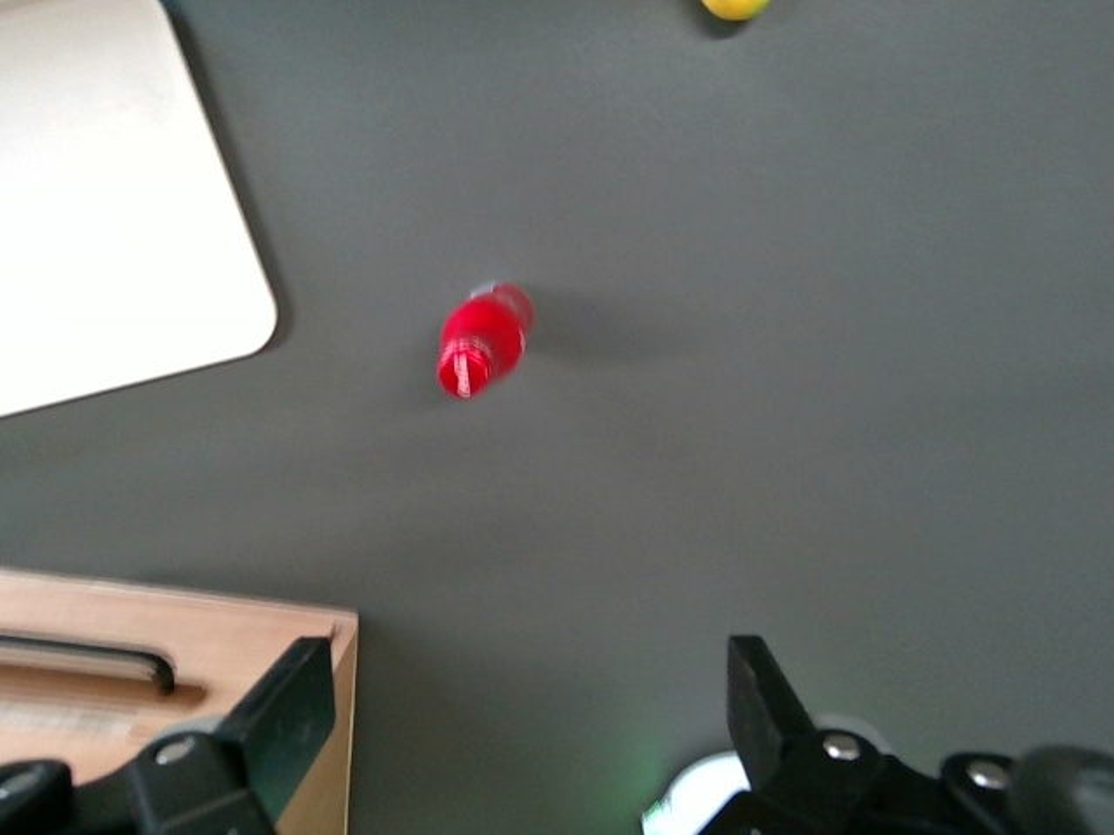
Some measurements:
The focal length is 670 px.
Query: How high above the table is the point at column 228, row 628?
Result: It's 0.038 m up.
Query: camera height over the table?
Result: It's 0.510 m up.
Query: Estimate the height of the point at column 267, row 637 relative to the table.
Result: Its height is 0.042 m.
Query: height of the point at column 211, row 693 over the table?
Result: Its height is 0.109 m.
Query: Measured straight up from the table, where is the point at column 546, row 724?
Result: Its height is 0.000 m.
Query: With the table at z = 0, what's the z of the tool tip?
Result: The tips are 0.378 m up.
